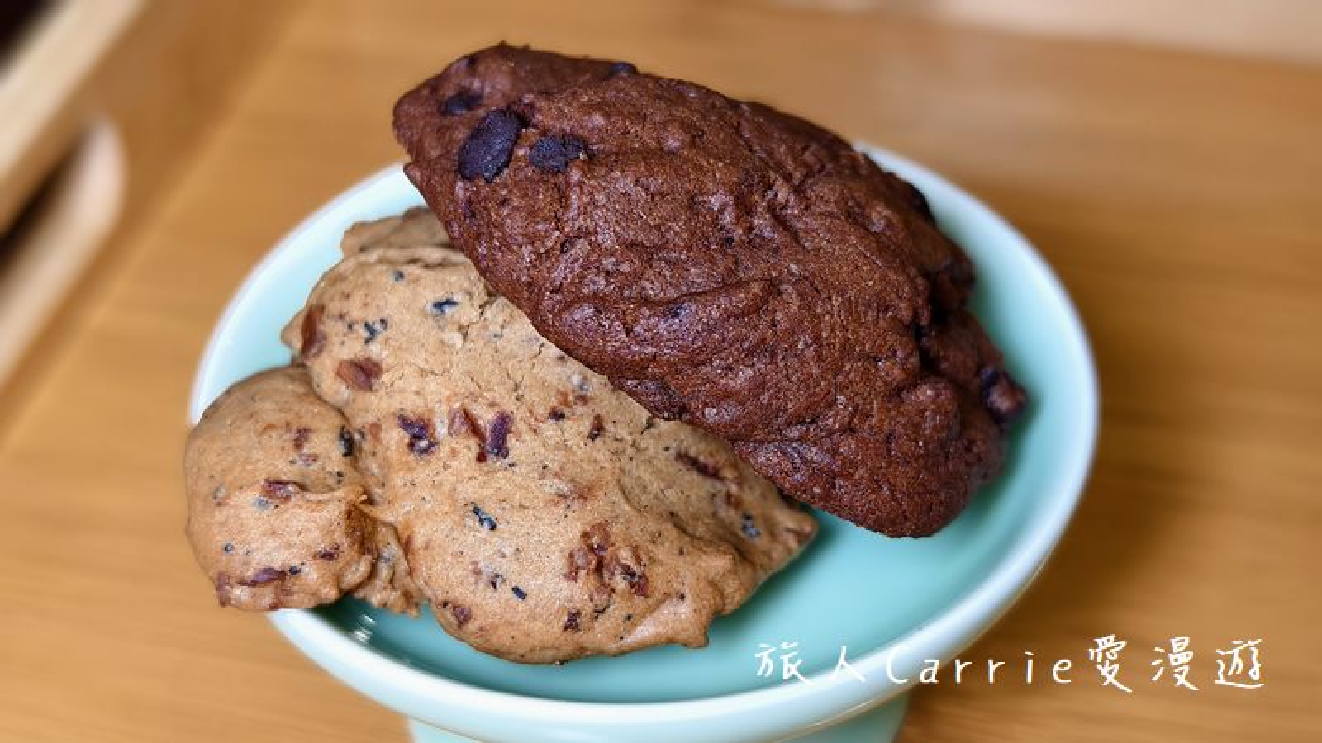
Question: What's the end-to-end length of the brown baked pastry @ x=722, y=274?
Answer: Around 8.8 centimeters, longest side.

